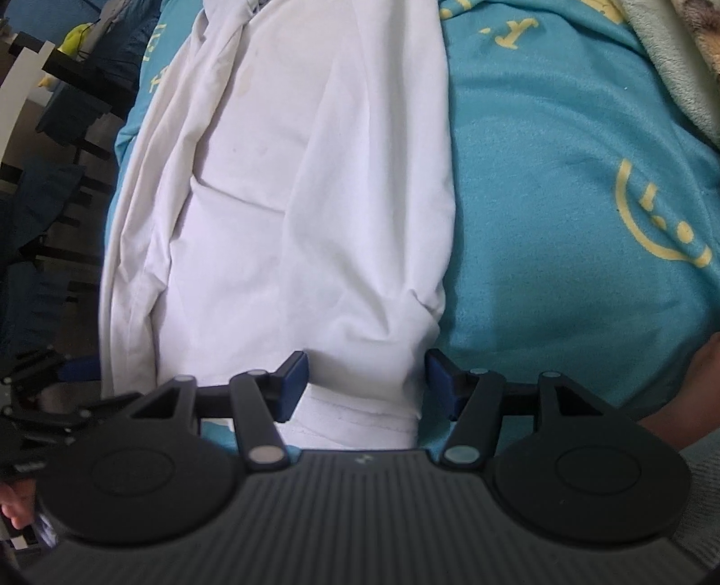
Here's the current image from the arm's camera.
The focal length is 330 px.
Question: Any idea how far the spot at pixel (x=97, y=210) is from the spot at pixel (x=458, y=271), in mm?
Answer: 1508mm.

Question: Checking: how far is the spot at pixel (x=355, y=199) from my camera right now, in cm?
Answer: 17.4cm.

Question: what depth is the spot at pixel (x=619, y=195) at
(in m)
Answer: 0.149m.

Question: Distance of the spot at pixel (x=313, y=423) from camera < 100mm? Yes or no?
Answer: No.

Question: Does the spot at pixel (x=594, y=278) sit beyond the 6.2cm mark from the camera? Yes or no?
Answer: Yes.

